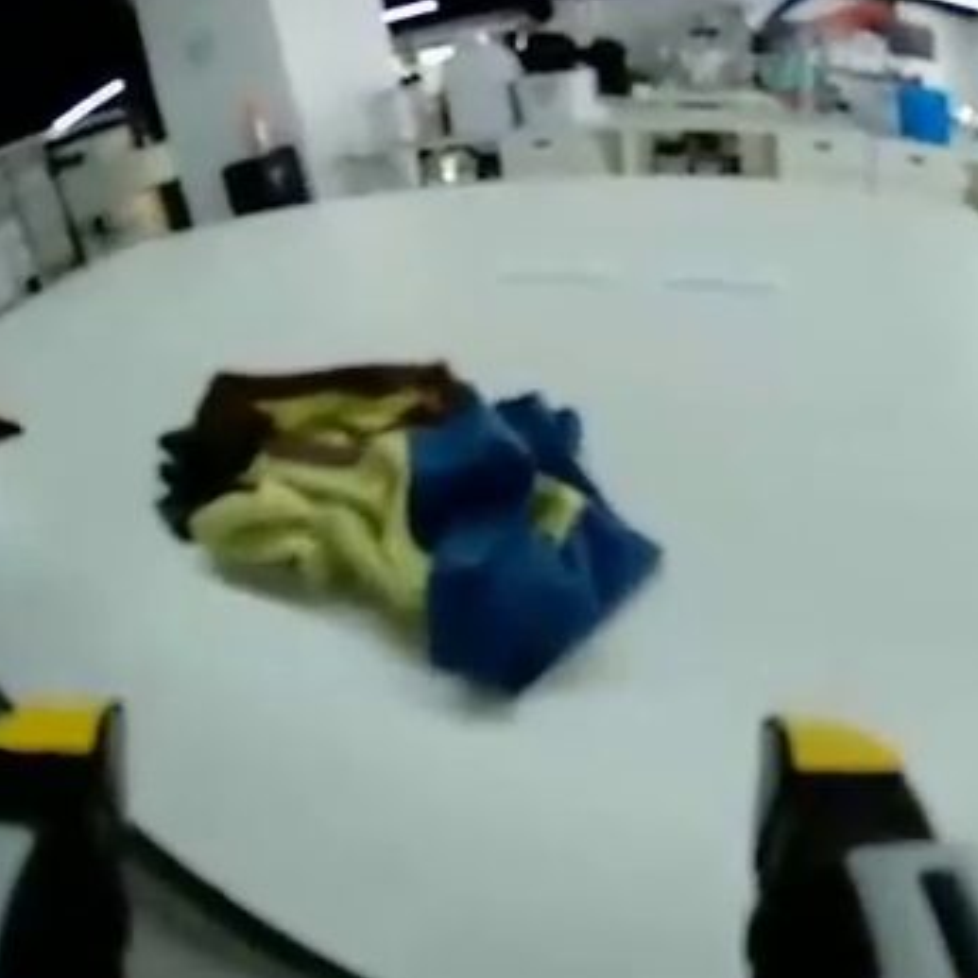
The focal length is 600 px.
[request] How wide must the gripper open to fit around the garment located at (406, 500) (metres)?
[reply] 0.116 m.
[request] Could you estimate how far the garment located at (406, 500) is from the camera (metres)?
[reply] 0.253 m.
